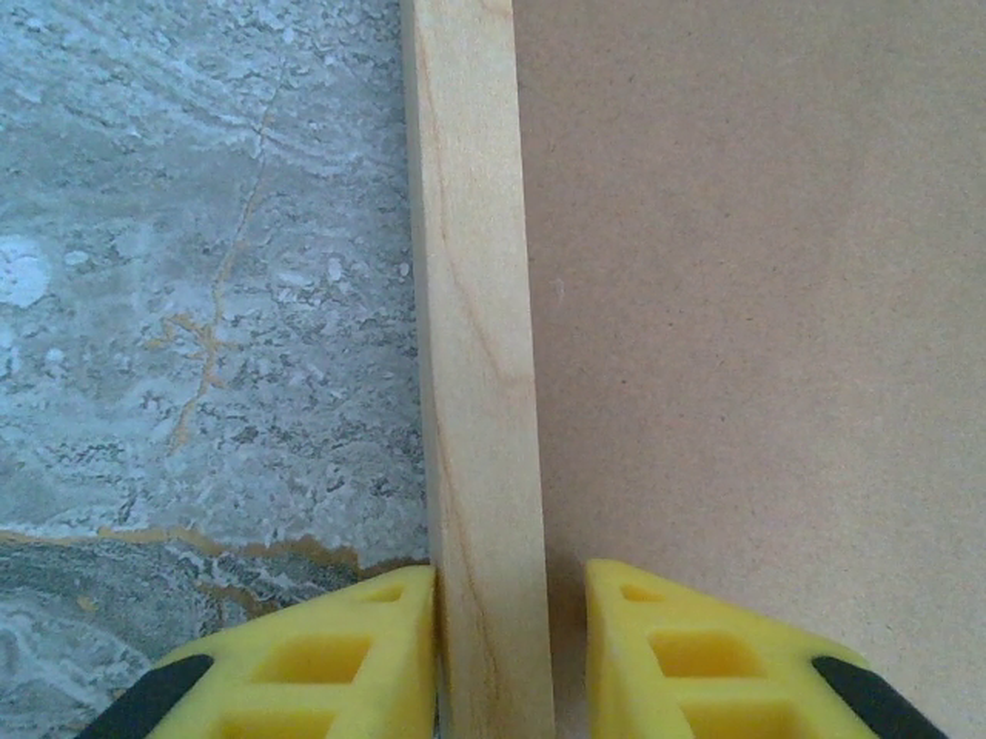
Input: Test item: indicate whether the board located at [741, 308] is located left or right of the gripper.
Output: Right
Input: Please tell me the depth of the board located at [741, 308] as seen from the camera. Measure in inches.
Output: Roughly 4 inches
